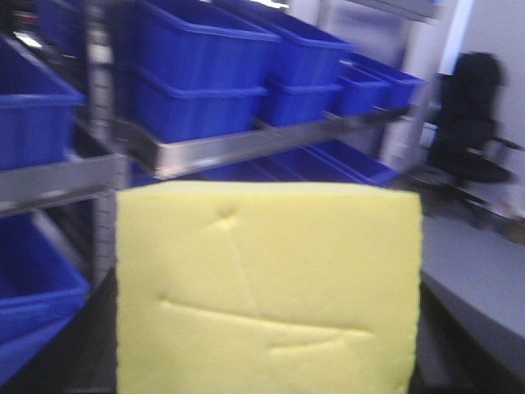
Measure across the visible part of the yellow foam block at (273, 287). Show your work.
Real size ≈ 5.9 cm
Endpoints: (119, 287), (417, 287)
Size in pixels = 417 - 119 = 298 px
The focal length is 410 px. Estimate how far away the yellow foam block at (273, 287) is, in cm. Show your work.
Depth = focal length · real size / size in pixels = 410 · 5.9 / 298 = 8.1 cm
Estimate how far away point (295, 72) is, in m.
1.417
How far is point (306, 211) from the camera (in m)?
0.081
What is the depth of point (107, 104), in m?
1.086
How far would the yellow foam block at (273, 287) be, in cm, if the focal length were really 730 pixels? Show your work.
Depth = focal length · real size / size in pixels = 730 · 5.9 / 298 = 14.5 cm
